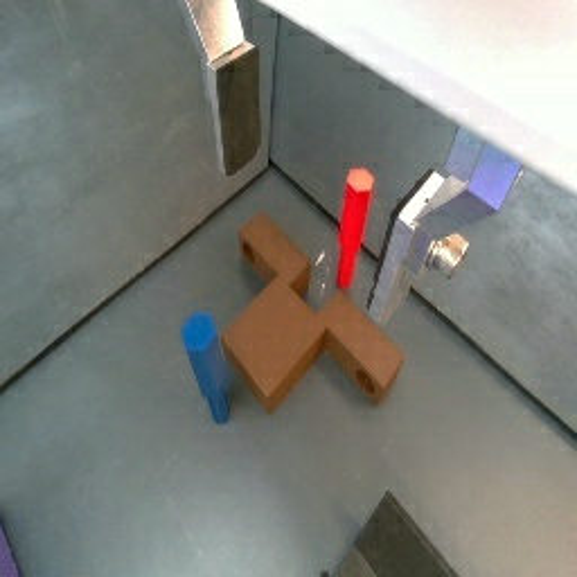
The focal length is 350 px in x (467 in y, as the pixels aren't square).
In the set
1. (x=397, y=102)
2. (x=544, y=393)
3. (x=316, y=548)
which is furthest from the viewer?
(x=397, y=102)

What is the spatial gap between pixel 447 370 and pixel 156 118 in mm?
339

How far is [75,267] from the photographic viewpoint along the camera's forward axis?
0.331 m

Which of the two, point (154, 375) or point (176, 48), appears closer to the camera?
point (154, 375)

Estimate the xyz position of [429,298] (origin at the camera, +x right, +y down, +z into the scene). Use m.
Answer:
(0.143, 0.005, 0.342)

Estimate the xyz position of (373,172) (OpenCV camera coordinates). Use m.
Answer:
(0.096, -0.094, 0.371)

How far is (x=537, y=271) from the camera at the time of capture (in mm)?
296

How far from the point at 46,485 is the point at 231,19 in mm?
288

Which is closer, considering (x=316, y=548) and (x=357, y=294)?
(x=316, y=548)

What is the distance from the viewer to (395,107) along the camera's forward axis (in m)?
0.356

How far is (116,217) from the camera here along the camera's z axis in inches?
13.67

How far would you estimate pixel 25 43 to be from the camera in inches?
11.91

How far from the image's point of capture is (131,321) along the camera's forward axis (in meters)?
0.343

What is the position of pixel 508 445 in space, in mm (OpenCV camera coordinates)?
(185, 95, 286)

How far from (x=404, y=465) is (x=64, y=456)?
0.902 feet

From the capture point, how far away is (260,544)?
0.255m

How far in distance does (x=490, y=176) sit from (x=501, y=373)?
27.7cm

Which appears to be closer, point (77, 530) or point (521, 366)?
point (77, 530)

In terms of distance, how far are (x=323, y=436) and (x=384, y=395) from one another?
6.0 cm

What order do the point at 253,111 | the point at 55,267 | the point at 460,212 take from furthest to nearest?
the point at 55,267, the point at 253,111, the point at 460,212

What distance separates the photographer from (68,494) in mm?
271

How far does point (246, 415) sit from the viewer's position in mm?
299
